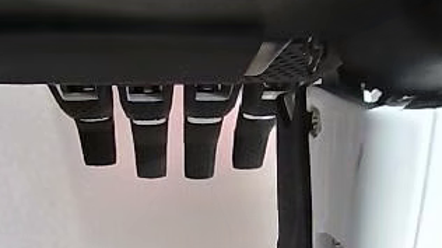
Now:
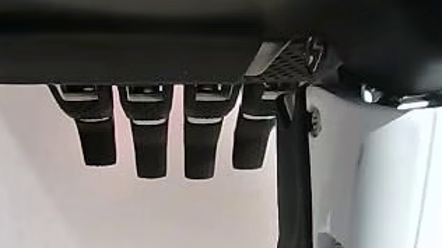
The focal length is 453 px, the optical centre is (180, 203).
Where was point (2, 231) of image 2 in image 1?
[14, 216]
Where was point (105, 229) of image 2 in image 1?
[114, 243]
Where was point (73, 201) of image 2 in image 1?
[91, 206]
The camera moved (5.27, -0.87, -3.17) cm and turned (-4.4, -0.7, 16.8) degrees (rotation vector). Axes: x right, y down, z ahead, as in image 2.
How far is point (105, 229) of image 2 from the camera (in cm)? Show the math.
In image 1: (114, 243)
Lens distortion: small
Without the rotation = (114, 243) rotated by (4.4, 0.7, -16.8) degrees = (129, 225)
Parallax in x = 129 - 105 = 24 px
Pixels from centre = 129 - 180 = -51 px
Depth = (focal length * move right - pixels from centre * move ahead) / parallax = (453 * 5.27 - (-51) * (-3.17)) / 24 = (2387.31 - 161.67) / 24 = 2225.64 / 24 = 92.7 cm
